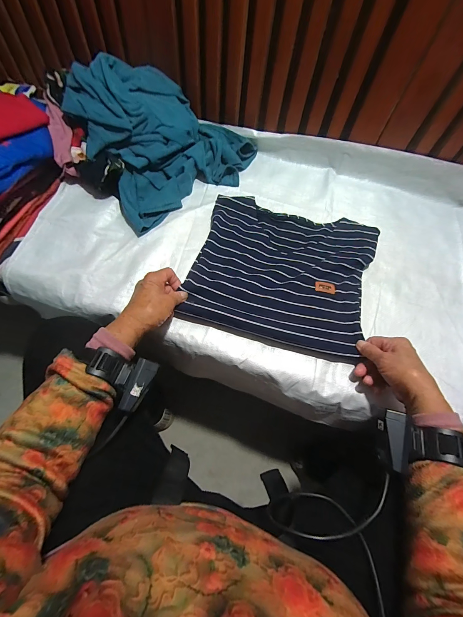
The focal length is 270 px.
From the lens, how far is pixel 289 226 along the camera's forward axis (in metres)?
0.541

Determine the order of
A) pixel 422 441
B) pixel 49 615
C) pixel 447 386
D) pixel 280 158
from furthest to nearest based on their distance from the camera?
pixel 280 158
pixel 447 386
pixel 422 441
pixel 49 615

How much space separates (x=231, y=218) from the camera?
52.9cm

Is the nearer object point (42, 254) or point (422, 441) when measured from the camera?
point (422, 441)

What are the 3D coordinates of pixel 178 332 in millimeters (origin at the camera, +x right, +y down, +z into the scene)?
(-89, 41, 454)

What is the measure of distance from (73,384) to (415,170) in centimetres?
71.2

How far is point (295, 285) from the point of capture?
474 mm

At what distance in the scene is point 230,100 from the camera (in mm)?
561

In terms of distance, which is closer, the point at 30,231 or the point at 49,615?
the point at 49,615

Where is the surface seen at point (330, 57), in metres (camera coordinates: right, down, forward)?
(0.171, -0.433, 0.463)

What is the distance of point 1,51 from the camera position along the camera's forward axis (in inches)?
24.86

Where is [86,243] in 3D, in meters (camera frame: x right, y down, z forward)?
(-0.272, -0.123, 0.505)

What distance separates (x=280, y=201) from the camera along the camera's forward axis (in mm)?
578

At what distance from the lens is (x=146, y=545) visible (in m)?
0.195

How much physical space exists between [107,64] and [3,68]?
390 millimetres

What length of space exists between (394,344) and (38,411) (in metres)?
0.462

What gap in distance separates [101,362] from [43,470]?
116 millimetres

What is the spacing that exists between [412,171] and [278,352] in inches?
18.65

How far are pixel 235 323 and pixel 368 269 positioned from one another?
0.287 metres

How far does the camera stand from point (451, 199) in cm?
57.3

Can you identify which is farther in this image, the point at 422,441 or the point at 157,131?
the point at 157,131

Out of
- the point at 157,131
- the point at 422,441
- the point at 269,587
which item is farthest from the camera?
the point at 157,131

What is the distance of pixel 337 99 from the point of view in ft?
1.653
